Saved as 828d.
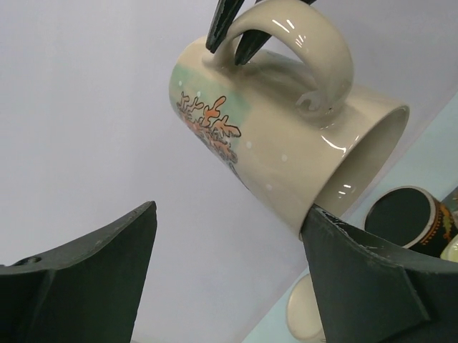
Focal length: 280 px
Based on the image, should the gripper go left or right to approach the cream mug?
Right
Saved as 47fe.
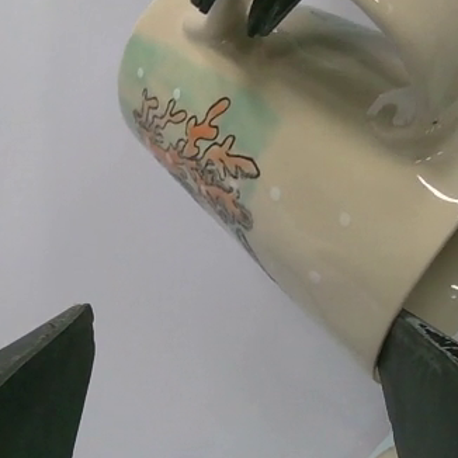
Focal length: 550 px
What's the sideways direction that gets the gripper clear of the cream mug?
Left
